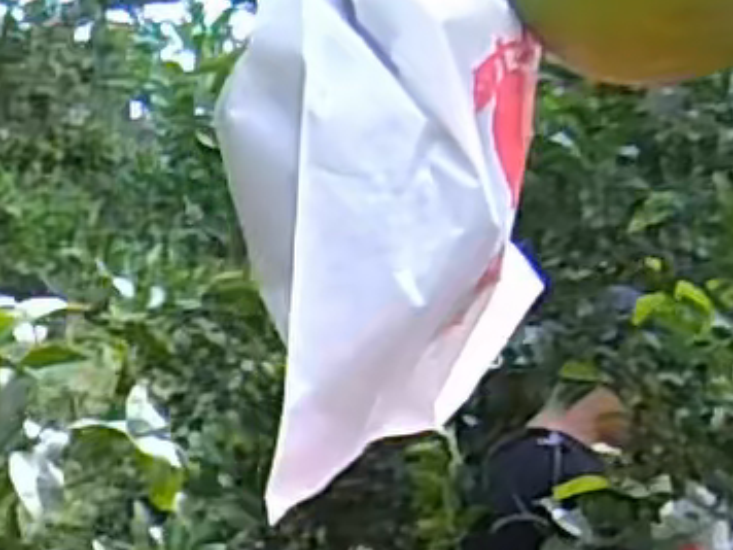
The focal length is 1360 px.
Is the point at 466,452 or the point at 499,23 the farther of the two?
the point at 466,452

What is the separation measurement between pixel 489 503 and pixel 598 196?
2.414ft

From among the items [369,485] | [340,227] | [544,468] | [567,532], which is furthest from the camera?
[369,485]

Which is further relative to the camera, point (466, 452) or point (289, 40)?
point (466, 452)

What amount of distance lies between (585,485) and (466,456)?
46.7 centimetres

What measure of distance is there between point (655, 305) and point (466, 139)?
1236mm

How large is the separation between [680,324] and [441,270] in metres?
1.235

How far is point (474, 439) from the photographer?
6.635 feet

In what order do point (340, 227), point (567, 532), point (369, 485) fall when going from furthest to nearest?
point (369, 485) > point (567, 532) > point (340, 227)

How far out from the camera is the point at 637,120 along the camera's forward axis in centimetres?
151.6

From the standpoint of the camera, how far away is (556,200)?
1.428 meters

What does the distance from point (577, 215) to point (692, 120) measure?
0.544 ft

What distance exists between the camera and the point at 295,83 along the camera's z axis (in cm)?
31.8

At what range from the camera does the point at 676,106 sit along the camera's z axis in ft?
4.776

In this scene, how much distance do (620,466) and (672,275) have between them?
0.261 m

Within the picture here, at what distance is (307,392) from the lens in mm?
319

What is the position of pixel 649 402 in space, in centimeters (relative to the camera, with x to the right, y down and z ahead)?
(31.1, 14.1, 153.4)

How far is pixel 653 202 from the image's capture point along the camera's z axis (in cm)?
146.9

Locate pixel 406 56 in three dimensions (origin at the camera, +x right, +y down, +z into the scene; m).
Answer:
(0.009, -0.053, 0.329)

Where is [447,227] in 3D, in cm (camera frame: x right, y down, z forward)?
(1.9, -1.1, 32.3)

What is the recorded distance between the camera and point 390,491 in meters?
2.129

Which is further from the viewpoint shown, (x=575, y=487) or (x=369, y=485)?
(x=369, y=485)

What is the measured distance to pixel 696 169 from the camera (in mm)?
1425
